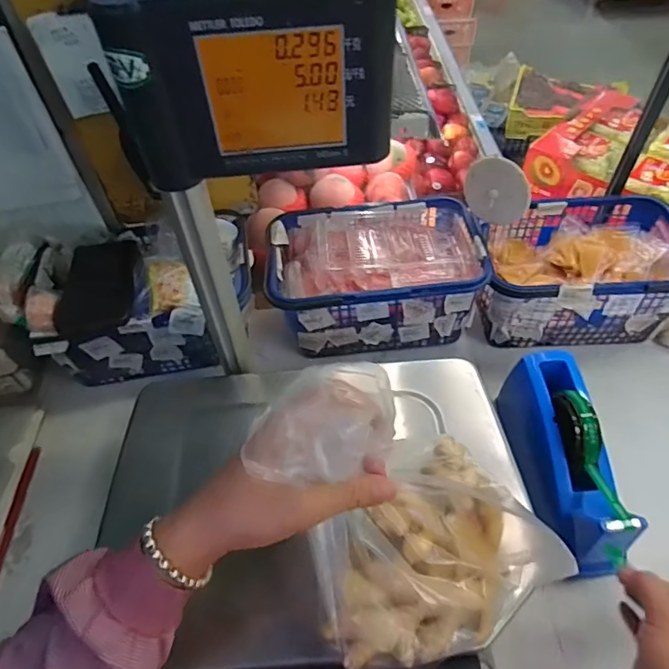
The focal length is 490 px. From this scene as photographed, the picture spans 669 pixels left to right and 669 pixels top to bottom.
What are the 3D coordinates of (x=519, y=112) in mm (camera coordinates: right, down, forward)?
(795, -958, 2131)

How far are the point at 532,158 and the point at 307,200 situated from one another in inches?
21.80

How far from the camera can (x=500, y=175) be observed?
594 mm

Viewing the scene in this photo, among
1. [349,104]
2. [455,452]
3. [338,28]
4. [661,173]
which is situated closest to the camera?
[338,28]

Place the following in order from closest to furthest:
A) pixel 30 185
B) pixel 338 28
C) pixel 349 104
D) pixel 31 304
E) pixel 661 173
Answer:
pixel 338 28 → pixel 349 104 → pixel 31 304 → pixel 30 185 → pixel 661 173

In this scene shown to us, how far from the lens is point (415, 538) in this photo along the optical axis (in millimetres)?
353

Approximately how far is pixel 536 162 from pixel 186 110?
3.252 feet

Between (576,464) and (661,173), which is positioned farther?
(661,173)

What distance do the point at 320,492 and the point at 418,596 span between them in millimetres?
116

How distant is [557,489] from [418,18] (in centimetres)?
242.6

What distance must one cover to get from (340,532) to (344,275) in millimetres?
392

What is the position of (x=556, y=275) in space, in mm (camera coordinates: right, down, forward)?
(315, -84, 704)

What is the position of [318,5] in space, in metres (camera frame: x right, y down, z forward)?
(-0.009, -0.182, 0.273)

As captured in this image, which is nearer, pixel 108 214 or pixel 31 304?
pixel 31 304

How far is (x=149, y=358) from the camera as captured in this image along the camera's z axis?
0.628m

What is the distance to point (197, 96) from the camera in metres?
0.302

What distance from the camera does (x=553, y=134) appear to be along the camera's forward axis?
107.7 cm

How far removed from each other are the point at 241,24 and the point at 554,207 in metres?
0.551

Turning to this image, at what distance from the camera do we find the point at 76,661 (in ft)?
0.856

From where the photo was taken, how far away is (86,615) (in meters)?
0.261

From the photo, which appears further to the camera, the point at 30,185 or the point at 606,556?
the point at 30,185

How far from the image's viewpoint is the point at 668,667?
1.147ft

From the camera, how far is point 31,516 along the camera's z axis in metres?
0.565
